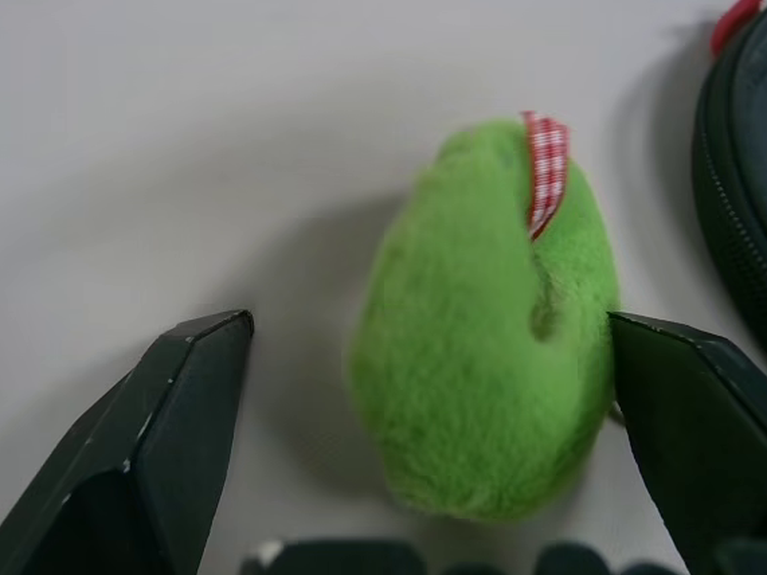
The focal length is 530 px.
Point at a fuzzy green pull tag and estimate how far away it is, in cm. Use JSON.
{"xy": [486, 323], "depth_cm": 7.2}
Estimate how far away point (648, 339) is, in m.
0.085
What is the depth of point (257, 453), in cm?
9.3
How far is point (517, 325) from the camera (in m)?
0.076
